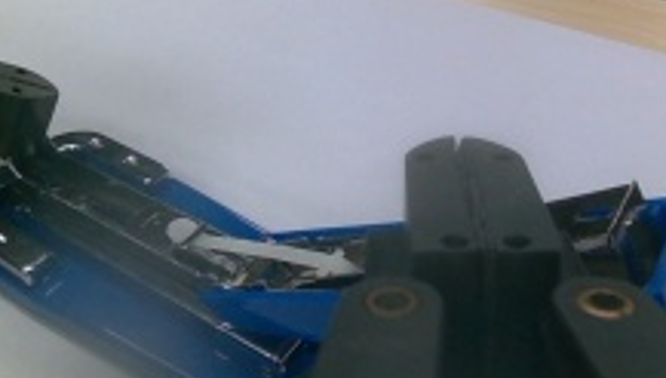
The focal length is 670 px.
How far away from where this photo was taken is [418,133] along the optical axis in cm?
25.2

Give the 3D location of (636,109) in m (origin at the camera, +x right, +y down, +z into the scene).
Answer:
(0.122, -0.032, 0.255)

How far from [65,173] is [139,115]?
7.0 cm

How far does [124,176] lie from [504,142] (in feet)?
0.438

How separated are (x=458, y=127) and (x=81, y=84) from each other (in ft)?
0.522

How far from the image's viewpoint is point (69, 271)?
7.67 inches

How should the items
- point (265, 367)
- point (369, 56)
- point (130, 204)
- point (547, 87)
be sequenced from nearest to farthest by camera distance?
point (265, 367), point (130, 204), point (547, 87), point (369, 56)

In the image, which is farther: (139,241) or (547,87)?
(547,87)

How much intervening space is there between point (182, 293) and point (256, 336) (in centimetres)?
2.4

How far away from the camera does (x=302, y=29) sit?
0.314 m

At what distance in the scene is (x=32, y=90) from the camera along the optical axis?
7.90 inches

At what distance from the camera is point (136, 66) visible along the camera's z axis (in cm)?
29.8

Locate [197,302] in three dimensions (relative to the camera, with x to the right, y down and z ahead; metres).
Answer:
(-0.033, 0.028, 0.174)

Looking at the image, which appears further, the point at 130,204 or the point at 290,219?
the point at 290,219

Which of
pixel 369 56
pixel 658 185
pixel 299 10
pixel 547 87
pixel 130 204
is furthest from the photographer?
pixel 299 10

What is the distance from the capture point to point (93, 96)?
0.282 metres

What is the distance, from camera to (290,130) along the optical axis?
0.847 ft

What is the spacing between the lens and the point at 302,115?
264 millimetres

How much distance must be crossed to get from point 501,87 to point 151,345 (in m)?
0.170

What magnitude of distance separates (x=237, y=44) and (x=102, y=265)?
5.77 inches

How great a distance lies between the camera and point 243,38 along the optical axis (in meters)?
0.310

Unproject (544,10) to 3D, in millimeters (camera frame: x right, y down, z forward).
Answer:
(120, -101, 362)
